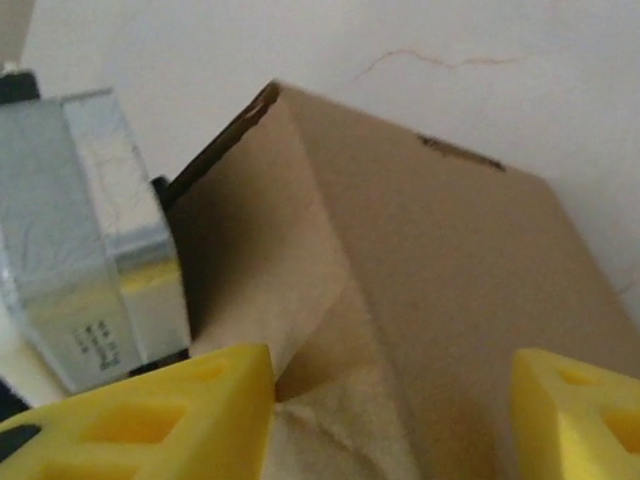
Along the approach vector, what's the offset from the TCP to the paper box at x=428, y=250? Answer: around 0.028 m
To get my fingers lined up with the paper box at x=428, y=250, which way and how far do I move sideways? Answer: right by 0.008 m
